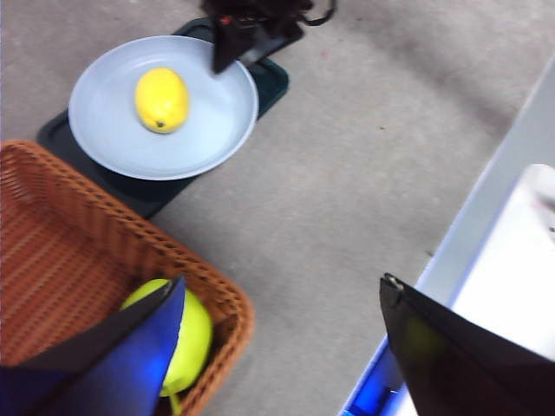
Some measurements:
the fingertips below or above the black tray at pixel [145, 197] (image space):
below
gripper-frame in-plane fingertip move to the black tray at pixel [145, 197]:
left: 14.5 centimetres / down: 6.2 centimetres
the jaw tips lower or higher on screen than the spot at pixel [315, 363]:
higher
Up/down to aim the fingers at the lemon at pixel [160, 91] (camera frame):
up
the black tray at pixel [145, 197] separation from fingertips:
31.8 centimetres
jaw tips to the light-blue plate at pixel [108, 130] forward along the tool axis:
32.5 centimetres
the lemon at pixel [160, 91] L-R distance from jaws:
left: 12.7 centimetres
